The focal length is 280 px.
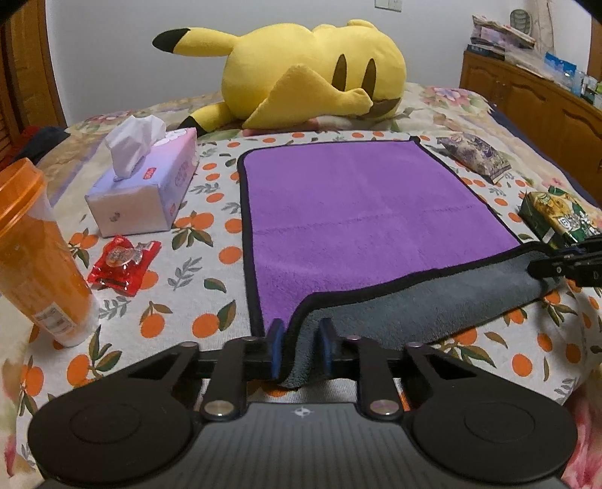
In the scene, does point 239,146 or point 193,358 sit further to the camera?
point 239,146

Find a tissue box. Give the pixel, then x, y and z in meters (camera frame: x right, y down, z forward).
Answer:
(147, 184), at (-0.143, -0.070, 0.221)

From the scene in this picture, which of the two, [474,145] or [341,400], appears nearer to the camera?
[341,400]

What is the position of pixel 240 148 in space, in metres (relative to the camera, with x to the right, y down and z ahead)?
(-0.097, -0.172, 0.397)

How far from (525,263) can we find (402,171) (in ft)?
0.66

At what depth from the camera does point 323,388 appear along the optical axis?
15.7 cm

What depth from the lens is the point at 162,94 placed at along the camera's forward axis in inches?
48.62

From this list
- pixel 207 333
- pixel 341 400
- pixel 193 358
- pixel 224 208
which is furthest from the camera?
pixel 224 208

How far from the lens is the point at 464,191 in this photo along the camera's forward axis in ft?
1.04

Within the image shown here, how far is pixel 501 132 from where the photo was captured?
2.039 feet

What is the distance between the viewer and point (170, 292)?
0.676 feet

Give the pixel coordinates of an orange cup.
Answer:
[34,256]

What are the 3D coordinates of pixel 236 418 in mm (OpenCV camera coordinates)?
(-16, 37, 57)

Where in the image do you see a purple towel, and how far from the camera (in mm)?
(361, 211), 277 mm

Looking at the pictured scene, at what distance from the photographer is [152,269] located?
222 mm

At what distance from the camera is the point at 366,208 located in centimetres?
28.0

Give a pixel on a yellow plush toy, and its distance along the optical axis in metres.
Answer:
(301, 75), 0.369 metres

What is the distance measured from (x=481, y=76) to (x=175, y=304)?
196.8cm

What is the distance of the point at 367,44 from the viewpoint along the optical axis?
0.42 meters

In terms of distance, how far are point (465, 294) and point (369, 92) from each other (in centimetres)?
45.8

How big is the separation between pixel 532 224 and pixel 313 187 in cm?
28.5

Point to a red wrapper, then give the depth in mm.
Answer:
(124, 263), 208 mm
